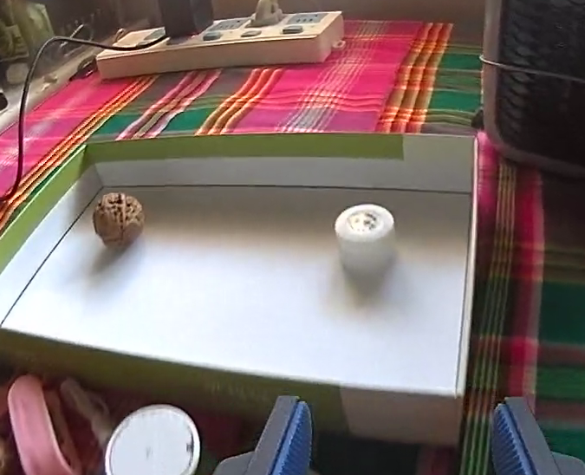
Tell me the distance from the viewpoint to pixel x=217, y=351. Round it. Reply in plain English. Roughly 22 cm from the viewpoint.
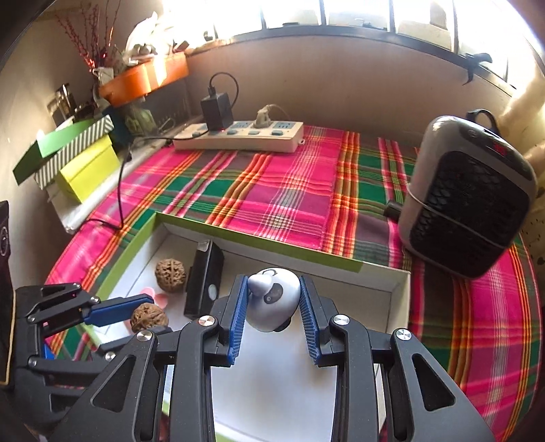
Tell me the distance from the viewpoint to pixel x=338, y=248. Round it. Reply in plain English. Roughly 19 cm from the viewpoint.
